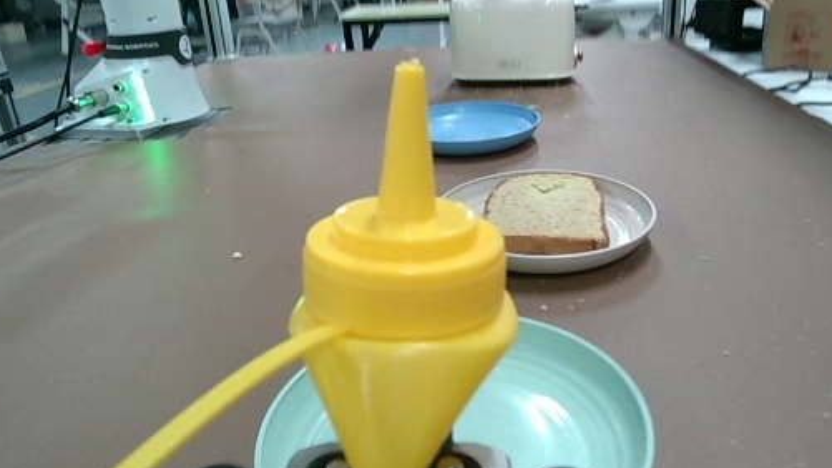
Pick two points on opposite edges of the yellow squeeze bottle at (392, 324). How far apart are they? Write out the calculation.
Actual size ≈ 3.6 cm
Endpoints: (304, 355), (503, 287)
Size in pixels = √((503 - 304)² + (355 - 287)²) = 210 px
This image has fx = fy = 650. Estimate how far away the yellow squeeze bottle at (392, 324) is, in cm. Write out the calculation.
Depth = focal length · actual size / size in pixels = 650 · 3.6 / 210 = 11.1 cm
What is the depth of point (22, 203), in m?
0.73
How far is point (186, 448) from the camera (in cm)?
35.3
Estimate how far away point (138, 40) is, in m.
0.96
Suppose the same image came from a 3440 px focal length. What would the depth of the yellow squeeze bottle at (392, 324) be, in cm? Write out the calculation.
Depth = focal length · actual size / size in pixels = 3440 · 3.6 / 210 = 59.0 cm
